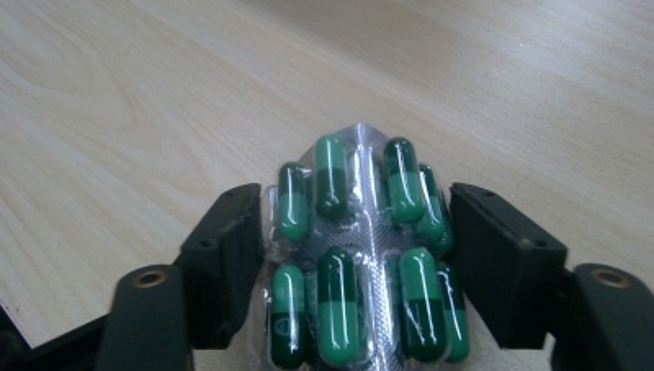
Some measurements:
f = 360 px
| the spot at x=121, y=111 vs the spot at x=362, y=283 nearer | spot at x=362, y=283 |
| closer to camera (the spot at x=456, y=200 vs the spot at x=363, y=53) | spot at x=456, y=200 |
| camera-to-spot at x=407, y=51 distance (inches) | 6 |
